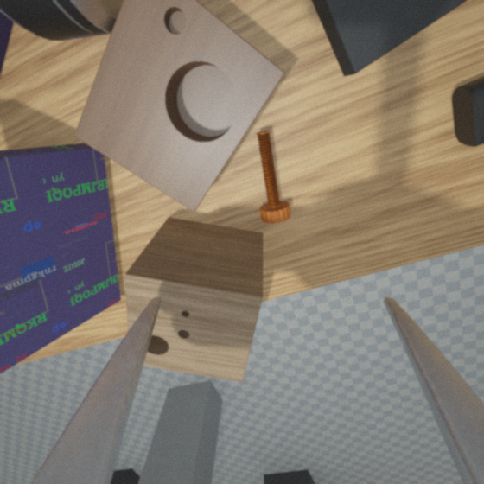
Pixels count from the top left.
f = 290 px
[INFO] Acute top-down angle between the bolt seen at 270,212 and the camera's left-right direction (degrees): 79
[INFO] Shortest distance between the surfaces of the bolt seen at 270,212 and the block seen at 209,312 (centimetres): 1.4
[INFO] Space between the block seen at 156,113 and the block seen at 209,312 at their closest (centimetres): 2.5
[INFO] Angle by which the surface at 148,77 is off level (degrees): 0
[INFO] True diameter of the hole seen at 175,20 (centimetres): 0.9
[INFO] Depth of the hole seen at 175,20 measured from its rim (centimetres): 0.7
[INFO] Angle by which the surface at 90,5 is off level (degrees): 74
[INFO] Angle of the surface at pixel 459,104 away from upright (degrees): 0
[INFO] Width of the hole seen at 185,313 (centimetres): 0.4
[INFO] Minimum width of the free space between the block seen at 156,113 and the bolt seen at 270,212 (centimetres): 0.6
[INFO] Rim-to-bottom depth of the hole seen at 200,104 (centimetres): 2.0
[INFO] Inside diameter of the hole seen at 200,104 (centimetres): 3.2
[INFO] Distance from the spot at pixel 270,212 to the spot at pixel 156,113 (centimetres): 8.2
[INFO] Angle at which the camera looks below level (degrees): 62
